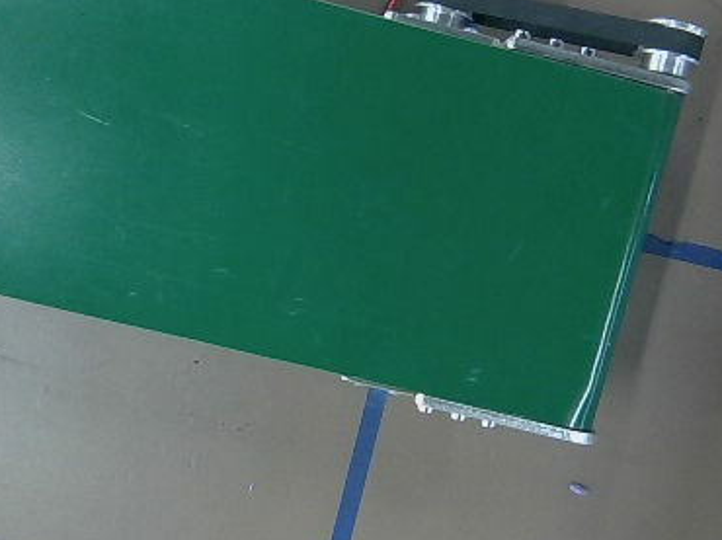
**the depth at the surface at <414, 283>? In cm, please. Number only.**
38

**What depth does the camera see the surface at <406, 379> at? In cm, please. Number only.**
38

**how far away is the surface at <43, 347> from the surface at <22, 490>
In cm, please. Number only.**
7

**What's the distance from my viewpoint to the surface at <43, 347>? In cm, please. Number only.**
45

**If I'm looking through this camera, how far away is the surface at <229, 470>? In cm, please. Number only.**
46

**What depth would a depth sensor at the camera report for the surface at <77, 503>? In cm, please. Number only.**
46

**What distance separates the surface at <22, 490> from the camera? In cm, please. Number only.**
45

**What distance is the surface at <611, 229> from the camera at? In cm, please. Number only.**
38

